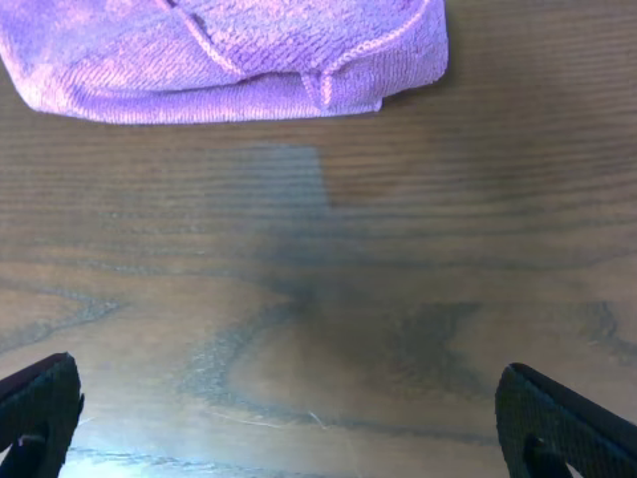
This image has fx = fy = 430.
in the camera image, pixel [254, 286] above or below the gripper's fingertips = above
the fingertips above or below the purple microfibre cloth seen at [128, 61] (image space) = below
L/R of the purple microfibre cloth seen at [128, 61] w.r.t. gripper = left
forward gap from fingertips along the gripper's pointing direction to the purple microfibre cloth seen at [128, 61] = 5.3 inches
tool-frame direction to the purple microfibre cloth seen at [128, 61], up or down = up
